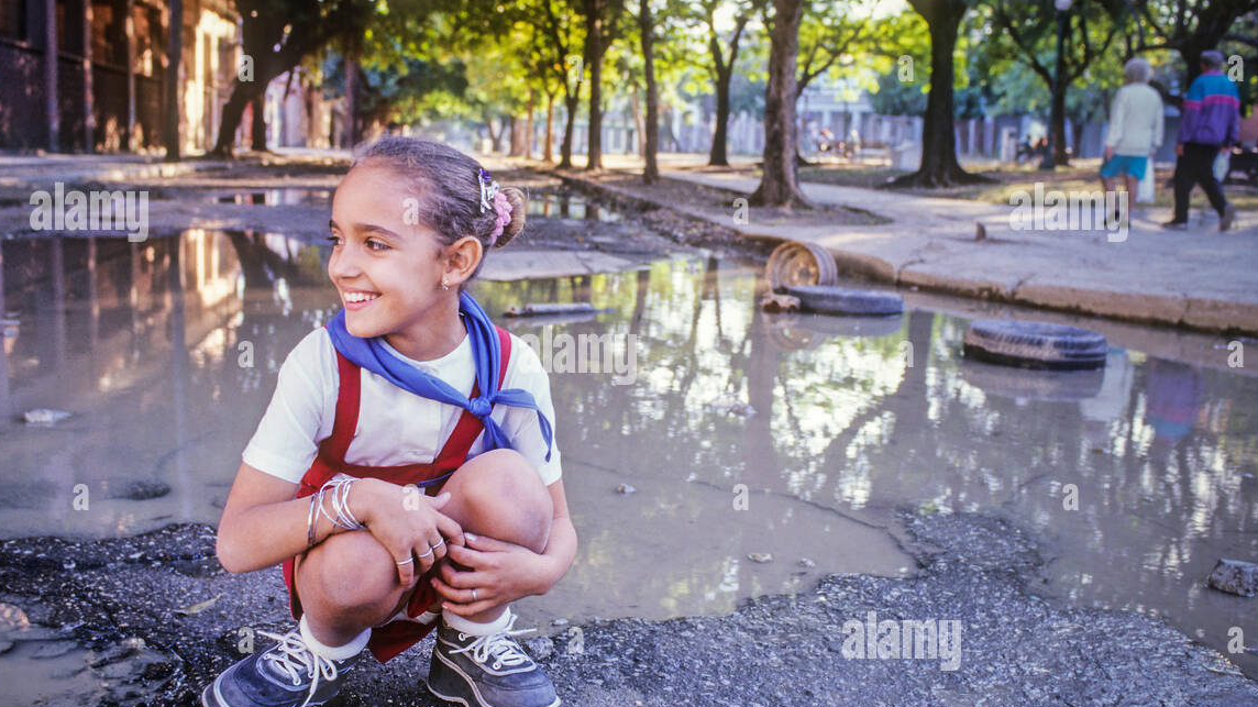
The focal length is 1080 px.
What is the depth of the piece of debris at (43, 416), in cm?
373.6
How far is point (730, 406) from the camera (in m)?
4.402
